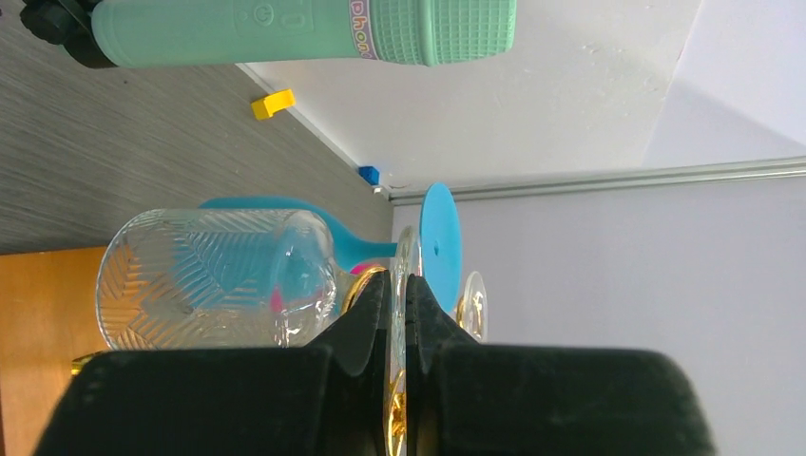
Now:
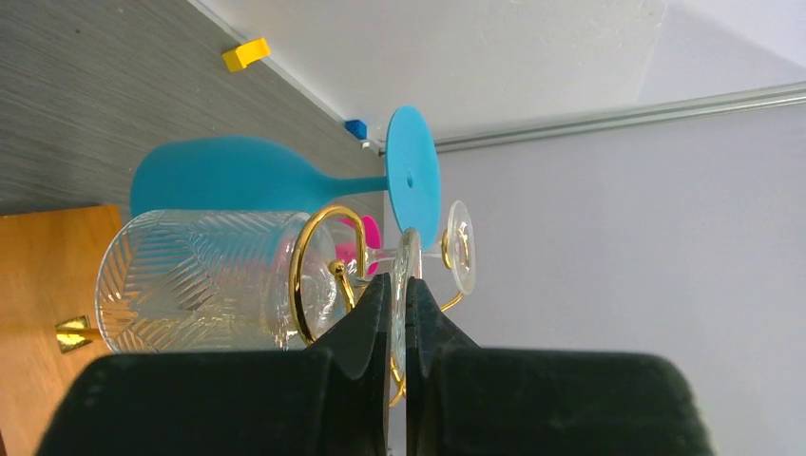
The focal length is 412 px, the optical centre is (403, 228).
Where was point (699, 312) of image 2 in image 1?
[704, 377]
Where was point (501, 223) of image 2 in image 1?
[506, 275]
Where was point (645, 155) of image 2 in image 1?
[650, 216]
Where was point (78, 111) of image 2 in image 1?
[117, 154]
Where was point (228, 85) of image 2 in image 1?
[254, 131]
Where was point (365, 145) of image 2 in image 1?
[376, 191]
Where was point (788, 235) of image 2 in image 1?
[792, 304]
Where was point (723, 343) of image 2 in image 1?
[730, 411]
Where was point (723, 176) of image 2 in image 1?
[726, 241]
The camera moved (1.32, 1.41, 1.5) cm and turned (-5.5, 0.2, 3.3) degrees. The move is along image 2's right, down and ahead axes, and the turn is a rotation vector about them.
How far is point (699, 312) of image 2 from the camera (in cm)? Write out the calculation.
In image 1: (704, 377)
Lens distortion: small
With the camera's turn undone = (704, 377) rotated by (5.5, -0.2, -3.3) degrees = (700, 317)
Parallax in y = 317 - 312 = 5 px, too small to triangulate
Estimated depth: about 78.2 cm
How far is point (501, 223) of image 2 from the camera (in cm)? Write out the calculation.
In image 1: (506, 275)
Lens distortion: small
With the camera's turn undone = (506, 275) rotated by (5.5, -0.2, -3.3) degrees = (505, 229)
Parallax in y = 229 - 223 = 6 px, too small to triangulate
Estimated depth: about 95.1 cm
